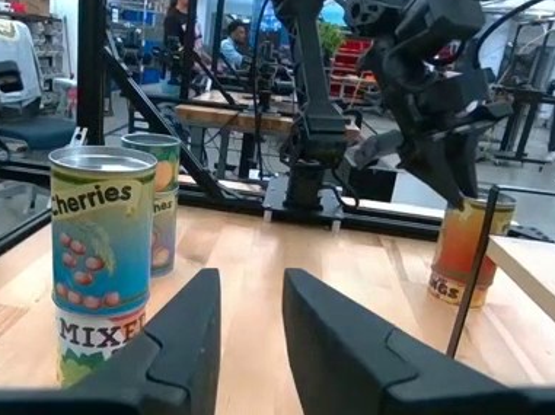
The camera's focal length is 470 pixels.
**Question:** State whether the tin can at 160,143 appears left or right of the gripper.
**Answer:** Left.

**Question:** Let me know the depth of the tin can at 160,143. Give it in inches.
**Answer:** Approx. 20.7 inches.

